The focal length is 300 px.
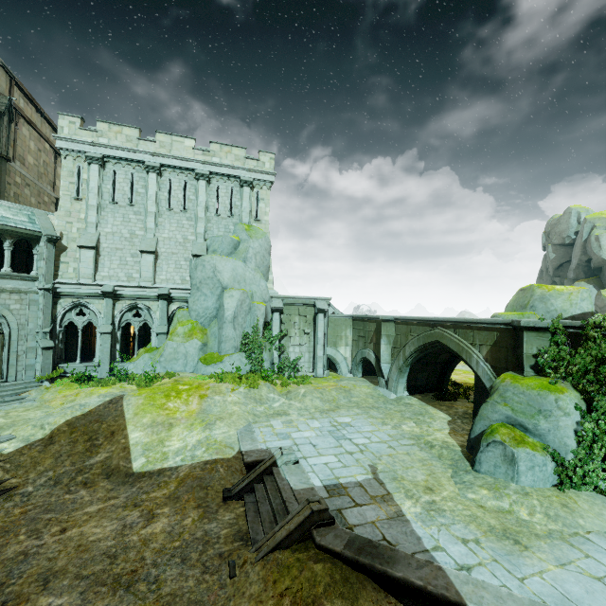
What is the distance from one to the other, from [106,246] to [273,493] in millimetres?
18527

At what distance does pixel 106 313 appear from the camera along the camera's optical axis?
1922 cm

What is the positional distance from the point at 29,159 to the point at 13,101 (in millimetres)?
3893

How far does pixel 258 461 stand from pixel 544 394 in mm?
9426

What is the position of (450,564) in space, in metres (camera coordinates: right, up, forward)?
(2.99, -5.32, 6.16)

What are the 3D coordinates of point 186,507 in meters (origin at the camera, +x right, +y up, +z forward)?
(-3.45, -6.05, 8.95)

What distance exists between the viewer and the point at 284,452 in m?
10.1

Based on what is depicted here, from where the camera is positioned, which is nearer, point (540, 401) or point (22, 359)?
point (540, 401)

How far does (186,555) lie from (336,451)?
5.61 metres

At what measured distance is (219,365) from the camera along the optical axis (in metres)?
18.5

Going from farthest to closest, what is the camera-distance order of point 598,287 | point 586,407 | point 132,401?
point 598,287
point 132,401
point 586,407

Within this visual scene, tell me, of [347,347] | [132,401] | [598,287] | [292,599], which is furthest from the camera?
[598,287]

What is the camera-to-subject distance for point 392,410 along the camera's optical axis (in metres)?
16.1

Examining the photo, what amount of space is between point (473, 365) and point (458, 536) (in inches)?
305

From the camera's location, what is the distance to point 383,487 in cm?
888

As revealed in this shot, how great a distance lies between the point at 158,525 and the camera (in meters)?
8.30

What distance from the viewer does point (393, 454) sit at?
11.0m

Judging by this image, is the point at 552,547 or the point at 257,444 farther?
the point at 257,444

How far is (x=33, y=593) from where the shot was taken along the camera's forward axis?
6250mm

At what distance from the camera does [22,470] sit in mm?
10148

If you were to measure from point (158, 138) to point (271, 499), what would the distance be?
74.2ft

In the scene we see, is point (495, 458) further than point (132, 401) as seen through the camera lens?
No

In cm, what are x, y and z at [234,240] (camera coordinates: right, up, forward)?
(-479, 432, 2112)
